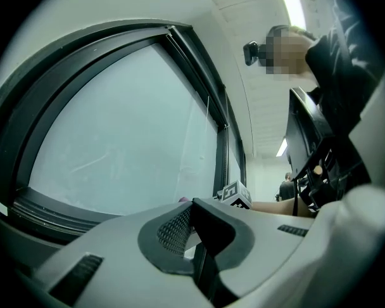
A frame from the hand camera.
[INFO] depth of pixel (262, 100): 152.4 cm
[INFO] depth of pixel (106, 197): 15.7 cm
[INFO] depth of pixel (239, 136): 237.1 cm
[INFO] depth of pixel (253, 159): 338.3 cm
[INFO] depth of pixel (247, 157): 342.2 cm
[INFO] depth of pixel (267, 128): 210.4 cm
